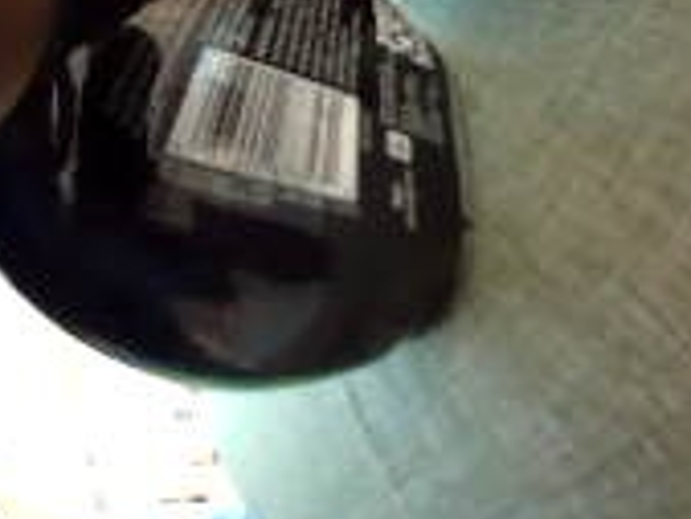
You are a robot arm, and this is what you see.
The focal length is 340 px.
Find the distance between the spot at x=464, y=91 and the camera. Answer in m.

0.097

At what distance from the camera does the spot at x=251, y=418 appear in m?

0.232

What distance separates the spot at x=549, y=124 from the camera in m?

0.071

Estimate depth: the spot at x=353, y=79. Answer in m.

0.074

